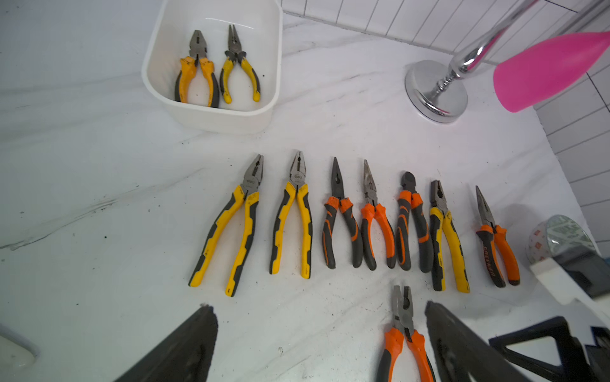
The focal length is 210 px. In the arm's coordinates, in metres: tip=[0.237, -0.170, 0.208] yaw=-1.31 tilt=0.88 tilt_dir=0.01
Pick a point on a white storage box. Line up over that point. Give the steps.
White storage box: pixel (244, 117)
Where the gripper would land: (270, 292)
Error right in the picture: about -0.053 m
Error up in the picture: about 0.197 m
Picture right, in the arm's axes = (cos(yaw), sin(yaw)) = (cos(-1.31), sin(-1.31)) = (0.258, -0.966)
Picture up, in the arm's axes = (-sin(yaw), cos(yaw)) = (0.966, 0.258)
Move = error right * picture right + error up * picture up = -0.053 * (0.258, -0.966) + 0.197 * (0.966, 0.258) = (0.177, 0.102) m
Goal = tip + move = (0.237, -0.170) + (0.177, 0.102) = (0.414, -0.068) m
Distance to move = sqrt(0.177^2 + 0.102^2) = 0.204 m
Lined up already (within 0.02 m)? 0.204 >= 0.02, so no
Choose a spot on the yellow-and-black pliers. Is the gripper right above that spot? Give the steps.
Yellow-and-black pliers: pixel (236, 54)
Where the gripper would land: (270, 292)
Error right in the picture: about -0.085 m
Error up in the picture: about 0.349 m
Picture right, in the arm's axes = (cos(yaw), sin(yaw)) = (cos(-1.31), sin(-1.31)) = (0.258, -0.966)
Picture up, in the arm's axes = (-sin(yaw), cos(yaw)) = (0.966, 0.258)
Move = error right * picture right + error up * picture up = -0.085 * (0.258, -0.966) + 0.349 * (0.966, 0.258) = (0.315, 0.172) m
Goal = tip + move = (0.237, -0.170) + (0.315, 0.172) = (0.552, 0.002) m
Distance to move = sqrt(0.315^2 + 0.172^2) = 0.359 m
Lined up (within 0.02 m)? 0.359 >= 0.02, so no
